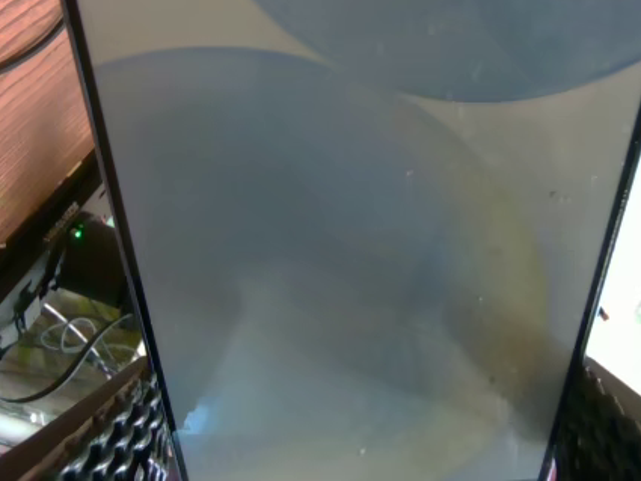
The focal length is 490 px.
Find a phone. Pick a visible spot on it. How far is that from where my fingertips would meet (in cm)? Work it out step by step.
Where the fingertips would meet: at (340, 383), depth ≈ 9.5 cm
Phone: at (371, 97), depth ≈ 6.8 cm
Ahead = object depth - fingertip depth = 6.8 - 9.5 = -2.7 cm
Right of the fingertips ≈ 0.5 cm
Down from the fingertips ≈ -4.9 cm
Straight-line distance = sqrt(ahead^2 + right^2 + down^2) = sqrt((-2.7)^2 + 0.5^2 + (-4.9)^2) = 5.6 cm
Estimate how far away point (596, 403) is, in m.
0.08
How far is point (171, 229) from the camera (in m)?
0.08
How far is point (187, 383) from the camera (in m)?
0.09
